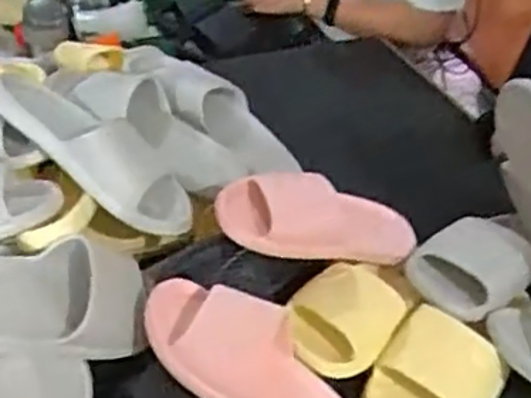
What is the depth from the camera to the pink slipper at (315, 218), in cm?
88.4
